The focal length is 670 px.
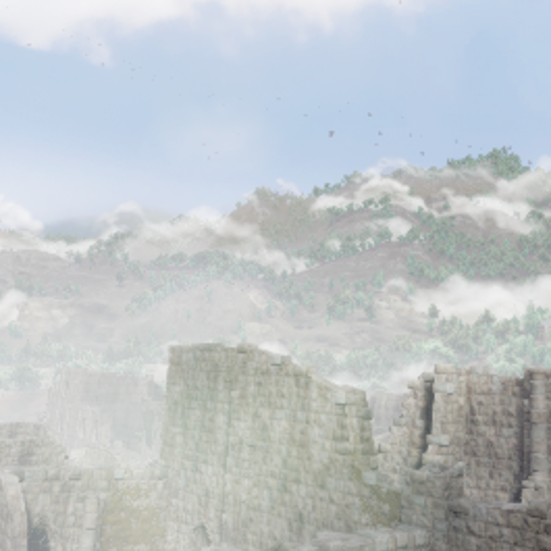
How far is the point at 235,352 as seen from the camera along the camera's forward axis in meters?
32.4

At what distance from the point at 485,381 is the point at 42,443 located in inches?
861

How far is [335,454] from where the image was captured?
2776 cm

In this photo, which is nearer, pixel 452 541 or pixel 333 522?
pixel 452 541

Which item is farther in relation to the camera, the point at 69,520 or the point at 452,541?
the point at 69,520

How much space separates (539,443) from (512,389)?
270 cm

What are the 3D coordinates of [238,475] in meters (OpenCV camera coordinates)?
(-1.89, 8.80, 30.53)

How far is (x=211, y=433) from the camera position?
107 feet

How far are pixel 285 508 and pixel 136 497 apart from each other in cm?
765

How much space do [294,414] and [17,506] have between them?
38.1ft

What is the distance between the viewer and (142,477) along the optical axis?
106 feet

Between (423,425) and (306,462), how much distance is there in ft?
31.3

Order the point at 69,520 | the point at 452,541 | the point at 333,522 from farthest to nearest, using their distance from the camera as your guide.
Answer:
1. the point at 69,520
2. the point at 333,522
3. the point at 452,541

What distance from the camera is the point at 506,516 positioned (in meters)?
23.0

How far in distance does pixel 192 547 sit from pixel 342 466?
9952 millimetres

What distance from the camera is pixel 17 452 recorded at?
31886mm

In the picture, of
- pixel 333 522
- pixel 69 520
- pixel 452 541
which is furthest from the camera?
pixel 69 520

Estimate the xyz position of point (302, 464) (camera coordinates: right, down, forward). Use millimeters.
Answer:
(888, 7785, 28763)

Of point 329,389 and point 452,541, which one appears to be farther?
point 329,389

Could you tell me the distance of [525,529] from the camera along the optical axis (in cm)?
2260

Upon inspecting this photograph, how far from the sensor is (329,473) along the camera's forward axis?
2783cm

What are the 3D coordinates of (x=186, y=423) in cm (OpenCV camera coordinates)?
(-472, 738, 3402)

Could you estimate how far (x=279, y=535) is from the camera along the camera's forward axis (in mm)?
28988
